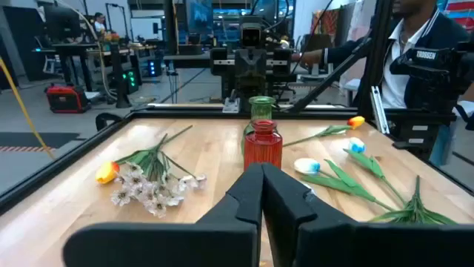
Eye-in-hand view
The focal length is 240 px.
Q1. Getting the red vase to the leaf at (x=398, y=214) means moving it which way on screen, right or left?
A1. right

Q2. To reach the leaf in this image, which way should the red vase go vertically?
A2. down

